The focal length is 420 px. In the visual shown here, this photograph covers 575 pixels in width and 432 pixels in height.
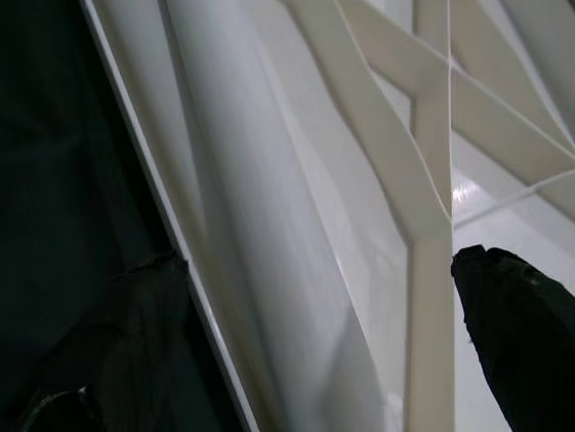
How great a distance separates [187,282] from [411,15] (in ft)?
0.705

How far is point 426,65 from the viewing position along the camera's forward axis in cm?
22.6

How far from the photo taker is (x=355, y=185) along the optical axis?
194 millimetres

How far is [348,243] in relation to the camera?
0.182 m

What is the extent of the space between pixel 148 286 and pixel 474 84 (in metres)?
0.215

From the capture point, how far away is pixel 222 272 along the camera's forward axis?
0.438ft

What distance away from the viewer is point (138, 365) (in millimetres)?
74

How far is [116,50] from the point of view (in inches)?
6.28

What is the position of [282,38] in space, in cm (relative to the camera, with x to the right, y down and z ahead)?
(-0.3, -9.1, 21.5)

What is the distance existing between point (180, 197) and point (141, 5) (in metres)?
0.077

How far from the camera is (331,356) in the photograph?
0.373 ft

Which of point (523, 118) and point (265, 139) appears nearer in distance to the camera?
point (265, 139)

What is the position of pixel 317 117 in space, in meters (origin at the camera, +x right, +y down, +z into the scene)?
(0.014, -0.048, 0.203)

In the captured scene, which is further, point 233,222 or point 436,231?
point 436,231

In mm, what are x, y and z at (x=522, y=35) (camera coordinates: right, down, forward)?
(147, -113, 262)

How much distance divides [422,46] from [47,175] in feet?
0.653

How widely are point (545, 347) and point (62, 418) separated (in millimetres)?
76

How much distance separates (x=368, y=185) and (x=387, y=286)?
48 millimetres

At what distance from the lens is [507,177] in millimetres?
229

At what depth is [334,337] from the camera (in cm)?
11.6

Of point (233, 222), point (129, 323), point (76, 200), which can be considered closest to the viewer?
point (129, 323)

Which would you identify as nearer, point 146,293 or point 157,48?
point 146,293

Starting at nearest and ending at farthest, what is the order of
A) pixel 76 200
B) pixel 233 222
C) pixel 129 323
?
pixel 129 323 → pixel 233 222 → pixel 76 200
